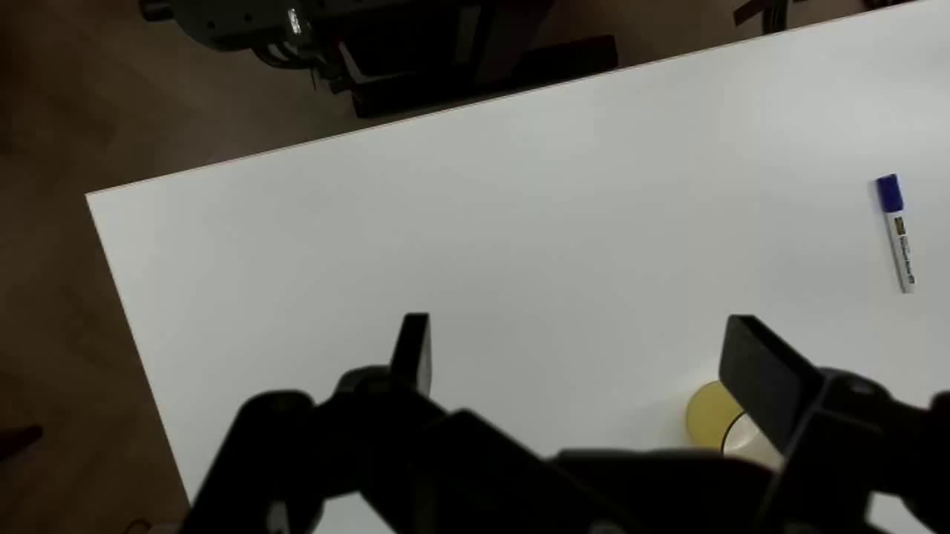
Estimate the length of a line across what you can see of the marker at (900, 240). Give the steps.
Actual size ~ 12.9 cm
Edge pixels: (885, 176), (913, 290)
Size in the image = sqrt((913 - 885)**2 + (290 - 176)**2) = 117 px
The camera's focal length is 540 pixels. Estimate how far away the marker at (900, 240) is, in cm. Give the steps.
Depth = focal length * actual size / size in the image = 540 * 12.9 / 117 = 59.5 cm
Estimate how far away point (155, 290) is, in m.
0.542
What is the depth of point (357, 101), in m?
1.197
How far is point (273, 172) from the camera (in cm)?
53.7
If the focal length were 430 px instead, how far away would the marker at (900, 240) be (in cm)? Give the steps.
Depth = focal length * actual size / size in the image = 430 * 12.9 / 117 = 47.4 cm
